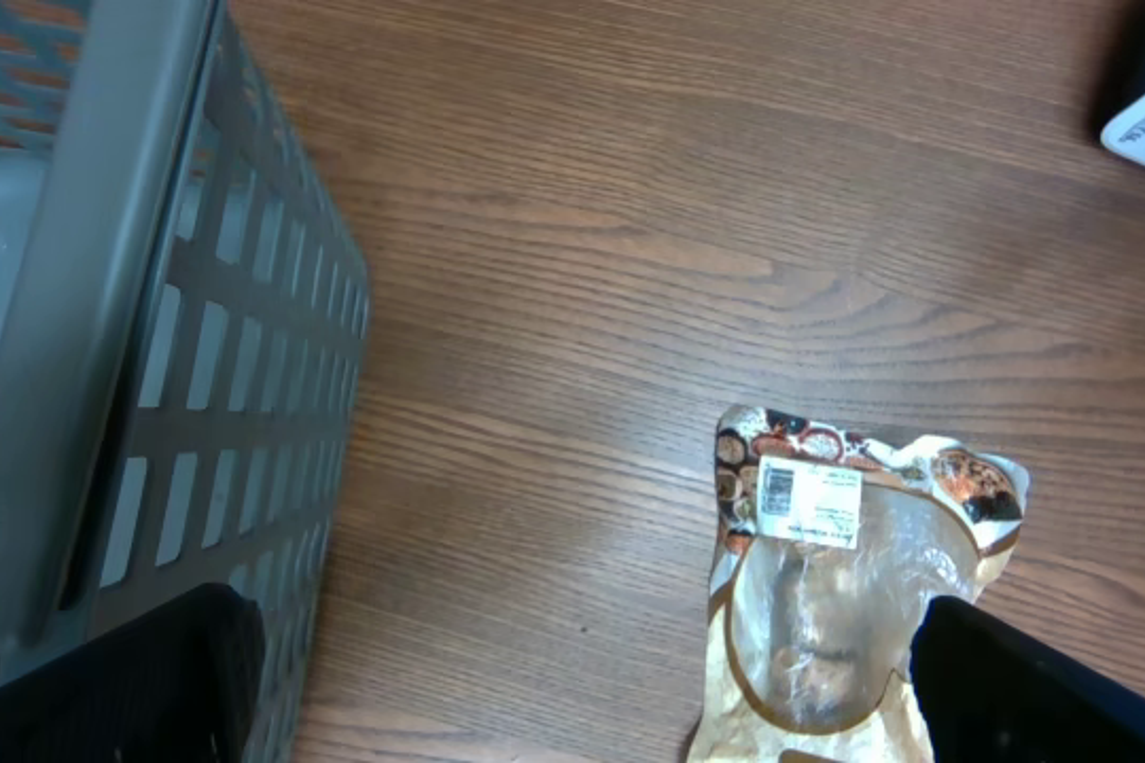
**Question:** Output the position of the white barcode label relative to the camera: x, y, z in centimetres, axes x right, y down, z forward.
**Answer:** 11.1, 5.2, 33.9

